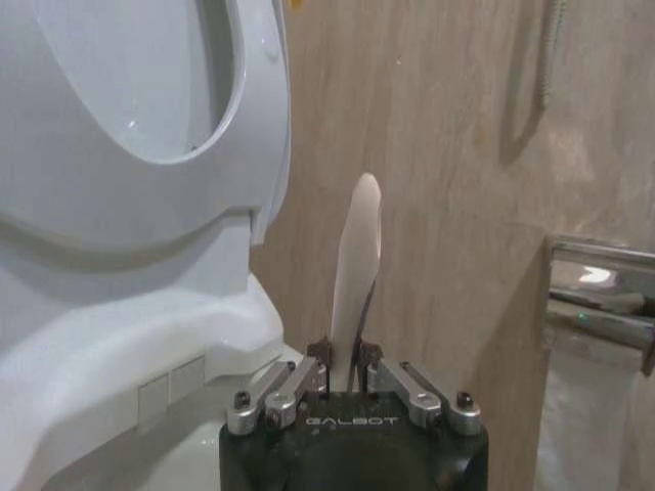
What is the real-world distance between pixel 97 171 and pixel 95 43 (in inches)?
4.82

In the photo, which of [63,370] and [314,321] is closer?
[63,370]

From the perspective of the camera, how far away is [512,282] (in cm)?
61.4

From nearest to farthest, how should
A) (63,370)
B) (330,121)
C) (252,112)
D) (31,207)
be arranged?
(31,207) < (63,370) < (252,112) < (330,121)

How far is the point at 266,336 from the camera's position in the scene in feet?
1.42

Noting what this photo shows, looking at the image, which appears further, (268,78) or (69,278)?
(268,78)

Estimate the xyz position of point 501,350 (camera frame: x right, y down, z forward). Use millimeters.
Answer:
(322, 146, 632)

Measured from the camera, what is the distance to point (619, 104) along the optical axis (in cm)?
52.7

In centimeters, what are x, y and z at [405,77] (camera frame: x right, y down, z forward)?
(14.7, -26.3, 67.7)

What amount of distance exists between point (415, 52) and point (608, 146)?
1.164 ft

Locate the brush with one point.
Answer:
[356,262]

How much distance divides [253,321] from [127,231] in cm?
17.8

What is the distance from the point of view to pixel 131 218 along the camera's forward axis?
293 millimetres

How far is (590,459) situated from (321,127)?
2.211 ft

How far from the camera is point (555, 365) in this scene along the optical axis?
52.4 cm

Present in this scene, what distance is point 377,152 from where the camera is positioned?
715 millimetres

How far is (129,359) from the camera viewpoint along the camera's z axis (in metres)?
0.30

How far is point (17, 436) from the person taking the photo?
22.4 centimetres
